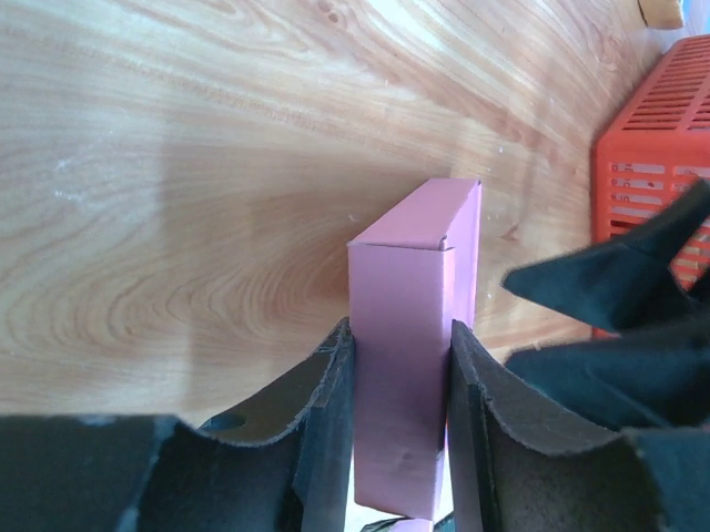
Operator: farther from camera: point (276, 176) or the pink box seen at (404, 333)?
Robot: Point (276, 176)
Operator: Along the viewing direction, how far away is point (53, 361)?
Robot: 13.1 cm
Operator: Please tell me whether point (124, 334) or point (350, 234) is farther from the camera.
Robot: Point (350, 234)
Operator: point (354, 173) or point (128, 251) nearer to camera
Robot: Point (128, 251)
